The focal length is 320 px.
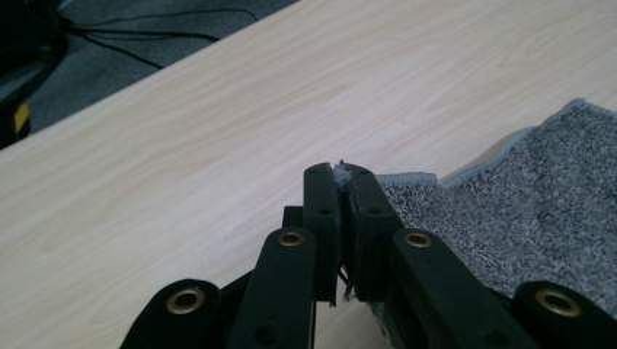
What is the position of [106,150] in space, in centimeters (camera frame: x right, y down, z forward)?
(-17.0, -2.1, 26.4)

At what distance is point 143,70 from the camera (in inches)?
47.22

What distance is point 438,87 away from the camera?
249mm

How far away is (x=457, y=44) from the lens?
0.265 meters

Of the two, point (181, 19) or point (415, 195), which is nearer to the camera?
point (415, 195)

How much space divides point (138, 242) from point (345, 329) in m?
0.156

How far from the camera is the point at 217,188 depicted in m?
0.236

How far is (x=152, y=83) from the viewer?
289 mm

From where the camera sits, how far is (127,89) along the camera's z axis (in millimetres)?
291

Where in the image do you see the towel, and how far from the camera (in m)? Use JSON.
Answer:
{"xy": [537, 218], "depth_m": 0.197}

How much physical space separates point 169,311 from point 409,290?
46 millimetres

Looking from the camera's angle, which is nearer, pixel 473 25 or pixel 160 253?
pixel 160 253

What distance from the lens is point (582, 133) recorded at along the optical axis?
21.2 cm

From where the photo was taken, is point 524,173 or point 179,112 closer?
point 524,173

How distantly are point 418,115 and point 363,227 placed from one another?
18.4 cm

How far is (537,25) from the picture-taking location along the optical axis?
264 mm

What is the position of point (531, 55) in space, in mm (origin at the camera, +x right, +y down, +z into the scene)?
(179, -96, 252)

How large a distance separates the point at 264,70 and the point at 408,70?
0.123m
